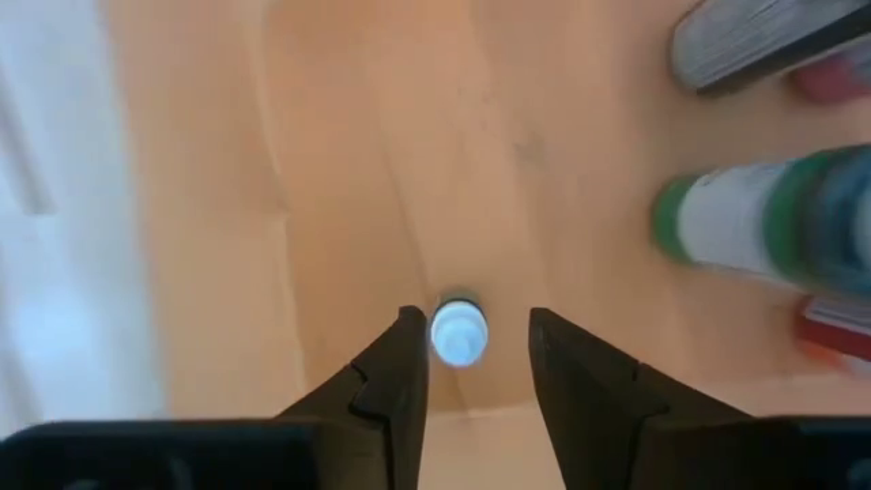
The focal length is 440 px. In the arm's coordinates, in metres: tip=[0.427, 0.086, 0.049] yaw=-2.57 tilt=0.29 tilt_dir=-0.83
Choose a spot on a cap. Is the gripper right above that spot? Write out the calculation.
Cap: pixel (459, 331)
Going straight down, the gripper lands at: (479, 322)
Error right in the picture ≈ -0.005 m
Error up in the picture ≈ -0.002 m
Picture right, in the arm's axes = (cos(yaw), sin(yaw)) = (cos(-2.57), sin(-2.57)) = (-0.841, -0.541)
Picture up, in the arm's axes = (-sin(yaw), cos(yaw)) = (0.541, -0.841)
Move = error right × picture right + error up × picture up = -0.005 × (-0.841, -0.541) + (-0.002) × (0.541, -0.841) = (0.003, 0.004) m
Goal = tip + move = (0.427, 0.086) + (0.003, 0.004) = (0.430, 0.090) m
Distance to move = √(0.003² + 0.004²) = 0.005 m
Lined up (within 0.02 m)? 0.005 < 0.02, so yes
